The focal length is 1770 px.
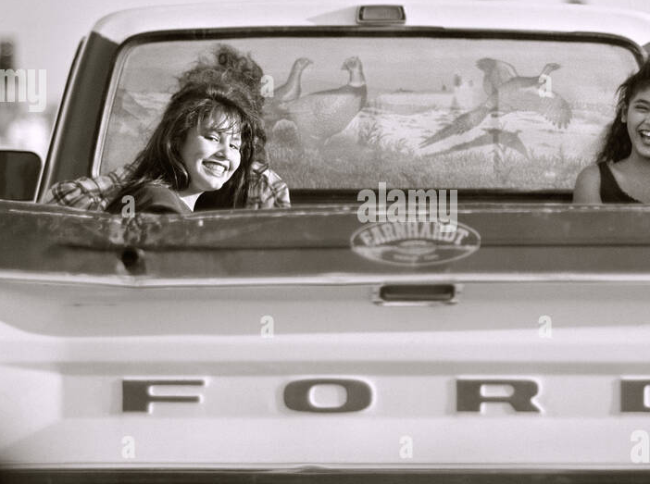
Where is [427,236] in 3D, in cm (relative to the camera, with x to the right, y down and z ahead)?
(21, -1, 356)

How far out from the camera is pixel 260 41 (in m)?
5.30

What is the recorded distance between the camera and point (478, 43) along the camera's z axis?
17.5 feet

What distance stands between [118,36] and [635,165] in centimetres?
155

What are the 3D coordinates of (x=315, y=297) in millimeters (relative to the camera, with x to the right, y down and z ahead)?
(-19, 111, 3545)

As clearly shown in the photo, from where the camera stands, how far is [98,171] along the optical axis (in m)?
5.09

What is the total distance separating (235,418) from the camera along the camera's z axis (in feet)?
11.8

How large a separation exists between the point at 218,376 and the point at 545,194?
2090 millimetres

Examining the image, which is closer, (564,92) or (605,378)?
(605,378)

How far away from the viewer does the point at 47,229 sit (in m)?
3.61

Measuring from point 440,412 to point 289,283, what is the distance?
405 millimetres

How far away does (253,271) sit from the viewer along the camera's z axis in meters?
3.53

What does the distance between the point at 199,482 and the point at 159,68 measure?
6.39ft

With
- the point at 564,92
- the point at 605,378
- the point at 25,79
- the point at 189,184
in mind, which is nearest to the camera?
the point at 605,378

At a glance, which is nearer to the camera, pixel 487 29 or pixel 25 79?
pixel 487 29

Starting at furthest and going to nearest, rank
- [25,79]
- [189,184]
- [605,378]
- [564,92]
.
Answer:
[25,79] > [564,92] > [189,184] > [605,378]

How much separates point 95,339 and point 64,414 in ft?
0.55

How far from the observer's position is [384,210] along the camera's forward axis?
3647mm

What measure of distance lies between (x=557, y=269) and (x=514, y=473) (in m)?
0.43

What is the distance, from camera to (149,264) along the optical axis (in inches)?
140

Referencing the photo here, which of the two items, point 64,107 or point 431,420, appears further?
point 64,107

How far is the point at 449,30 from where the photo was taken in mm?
5253

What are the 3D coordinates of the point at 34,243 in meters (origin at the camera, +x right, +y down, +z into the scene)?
(-0.58, 0.00, 3.59)
